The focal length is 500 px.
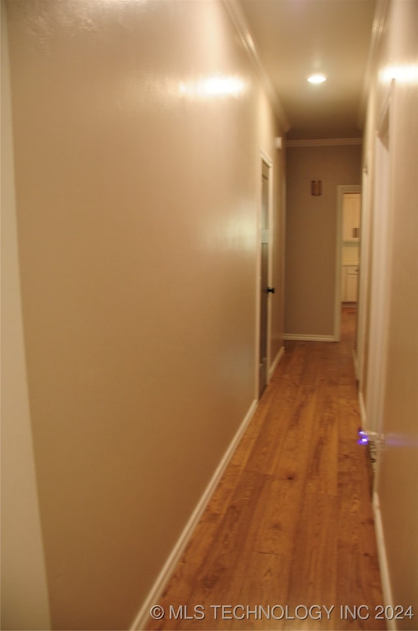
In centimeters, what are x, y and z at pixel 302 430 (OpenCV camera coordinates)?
(71, 88, 379)

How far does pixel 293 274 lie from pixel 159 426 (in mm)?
5505

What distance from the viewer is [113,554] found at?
1.54 meters

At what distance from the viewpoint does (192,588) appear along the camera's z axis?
2.03m

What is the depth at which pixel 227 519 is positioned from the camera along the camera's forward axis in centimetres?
255

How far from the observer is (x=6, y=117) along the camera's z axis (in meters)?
1.00

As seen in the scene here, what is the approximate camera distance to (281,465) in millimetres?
3188

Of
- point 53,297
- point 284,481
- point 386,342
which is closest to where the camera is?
point 53,297

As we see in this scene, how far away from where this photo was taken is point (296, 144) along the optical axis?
6.86 m

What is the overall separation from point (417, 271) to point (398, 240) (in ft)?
1.91

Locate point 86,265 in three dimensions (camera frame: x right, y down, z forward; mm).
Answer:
(-323, -133, 1313)

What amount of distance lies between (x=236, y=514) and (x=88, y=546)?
1.38m

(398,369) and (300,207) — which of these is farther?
(300,207)

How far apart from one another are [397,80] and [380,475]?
1776 mm

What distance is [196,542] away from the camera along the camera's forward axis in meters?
2.35

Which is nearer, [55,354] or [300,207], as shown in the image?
[55,354]

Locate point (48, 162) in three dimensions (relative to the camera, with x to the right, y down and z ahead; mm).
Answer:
(-367, -349, 1135)

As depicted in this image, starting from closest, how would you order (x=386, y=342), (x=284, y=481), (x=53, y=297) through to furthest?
(x=53, y=297) < (x=386, y=342) < (x=284, y=481)

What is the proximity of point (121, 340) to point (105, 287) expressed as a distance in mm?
201

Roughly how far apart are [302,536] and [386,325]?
1.09 m

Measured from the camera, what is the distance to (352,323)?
8.86m

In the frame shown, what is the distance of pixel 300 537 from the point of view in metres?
2.39

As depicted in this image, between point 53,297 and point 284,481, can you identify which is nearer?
point 53,297
